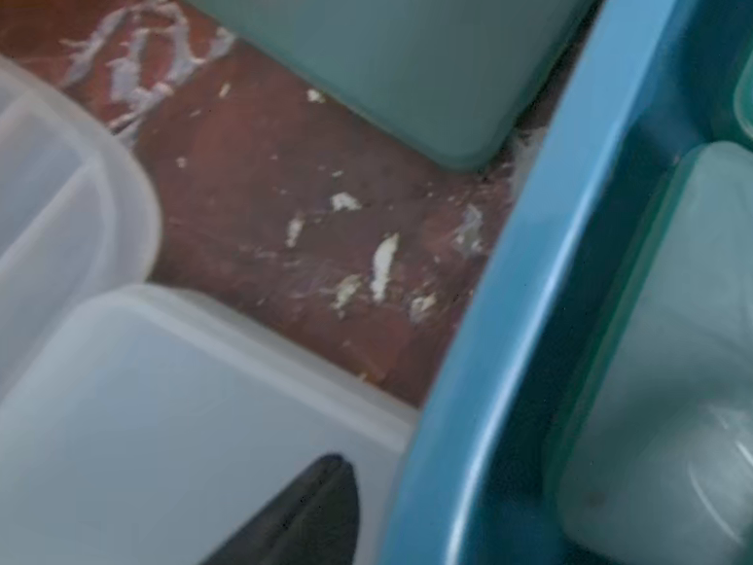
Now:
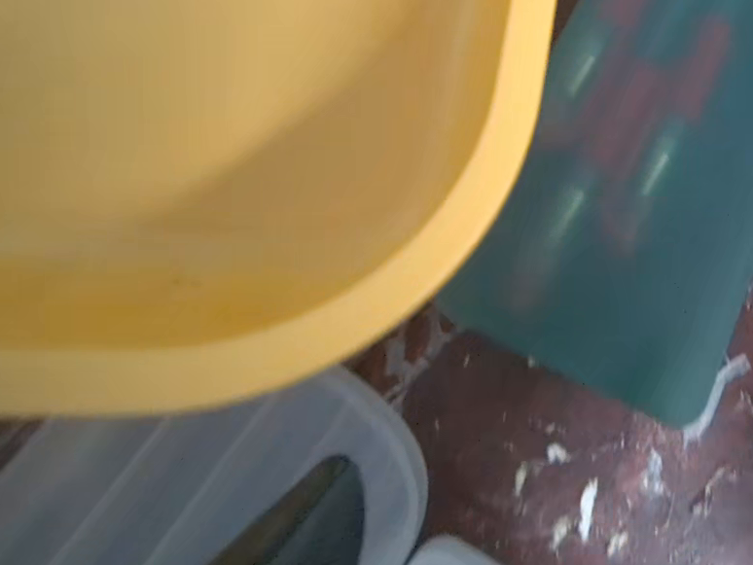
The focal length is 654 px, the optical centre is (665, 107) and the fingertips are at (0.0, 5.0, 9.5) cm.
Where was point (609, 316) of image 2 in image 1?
[389, 12]
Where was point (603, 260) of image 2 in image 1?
out of view
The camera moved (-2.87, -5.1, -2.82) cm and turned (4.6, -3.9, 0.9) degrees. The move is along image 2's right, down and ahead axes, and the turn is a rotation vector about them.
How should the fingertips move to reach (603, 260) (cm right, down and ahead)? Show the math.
Same point in image 1: out of view, so can't triangulate
Depth by eye ≈ 15.5 cm
Right of the camera ≈ -1.5 cm
Down from the camera ≈ 3.4 cm
Offset = (right, down, depth) − fingertips = (-1.5, 3.4, 15.5) − (0.0, 5.0, 9.5) = (-1.5, -1.6, 6.0) cm
Between the fingers? no
